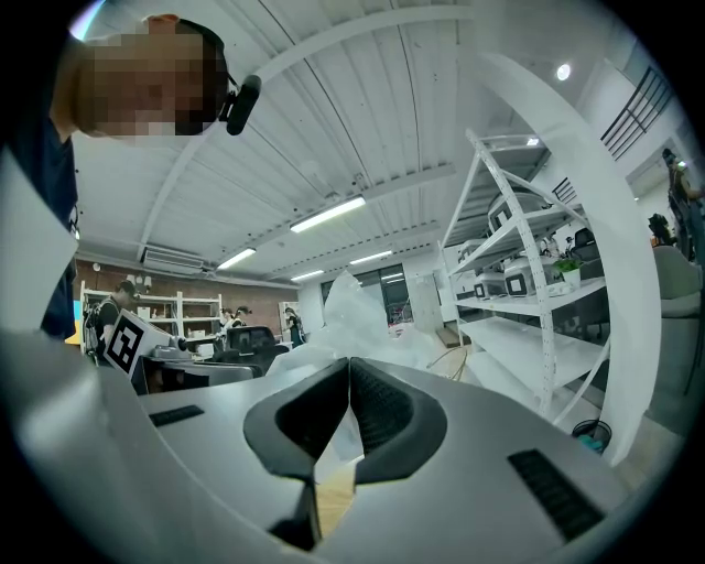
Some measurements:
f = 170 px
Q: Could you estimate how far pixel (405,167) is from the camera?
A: 200.7cm.
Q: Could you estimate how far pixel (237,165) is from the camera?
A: 146.9cm.
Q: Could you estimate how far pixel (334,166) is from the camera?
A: 185.7cm.
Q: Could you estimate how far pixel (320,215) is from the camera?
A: 219.5cm.
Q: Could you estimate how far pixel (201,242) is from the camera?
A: 268.5cm.
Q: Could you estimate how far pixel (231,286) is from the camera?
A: 426.6cm.
